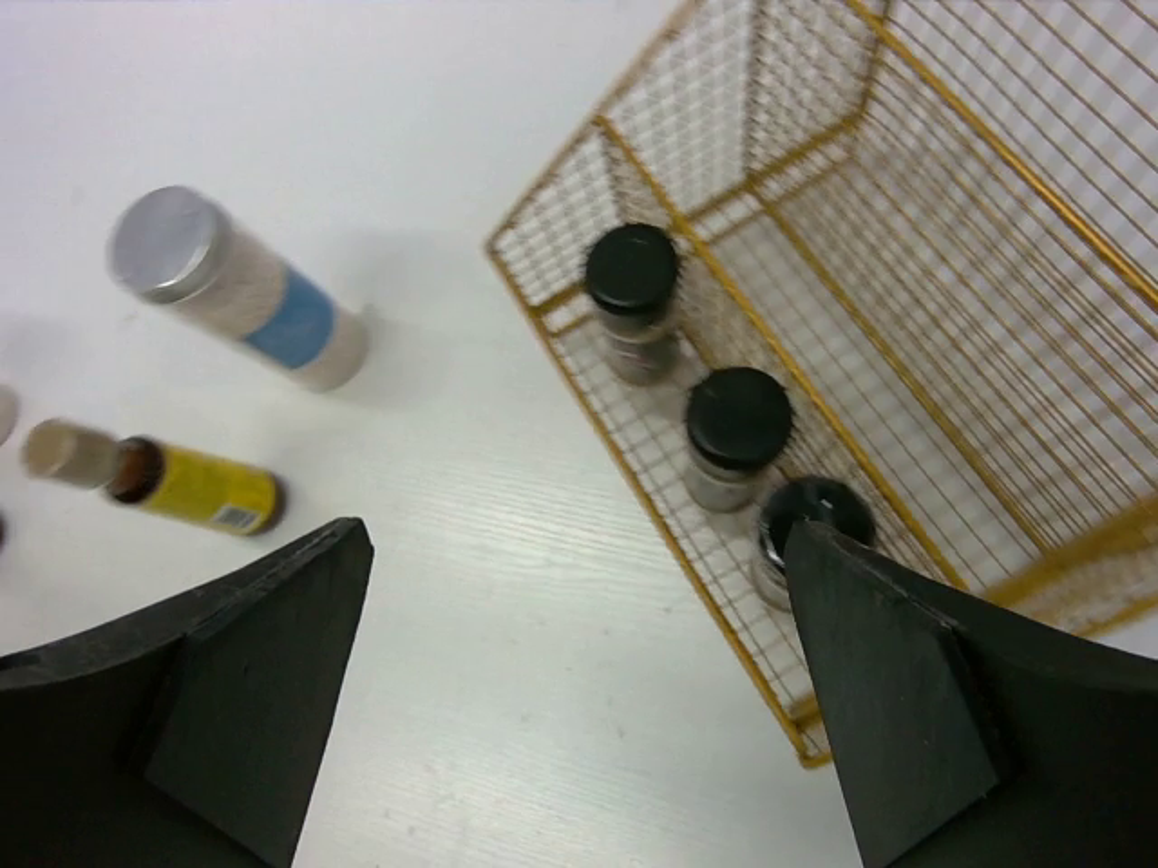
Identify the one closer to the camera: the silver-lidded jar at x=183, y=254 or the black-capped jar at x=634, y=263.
the black-capped jar
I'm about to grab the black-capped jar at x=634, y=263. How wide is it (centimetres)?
I'd say 3.2 cm.
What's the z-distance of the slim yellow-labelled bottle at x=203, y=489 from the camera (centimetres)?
Approximately 38.4 cm.
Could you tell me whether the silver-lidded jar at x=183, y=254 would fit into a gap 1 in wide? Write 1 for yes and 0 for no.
0
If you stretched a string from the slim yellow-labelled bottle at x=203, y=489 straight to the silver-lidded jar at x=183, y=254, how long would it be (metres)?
About 0.128 m.
